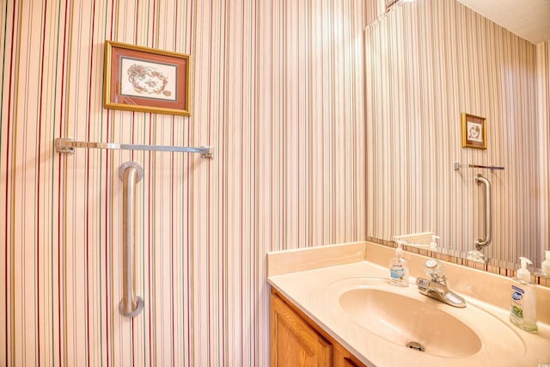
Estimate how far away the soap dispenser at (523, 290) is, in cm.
64.4
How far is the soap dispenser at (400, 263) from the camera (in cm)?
95.8
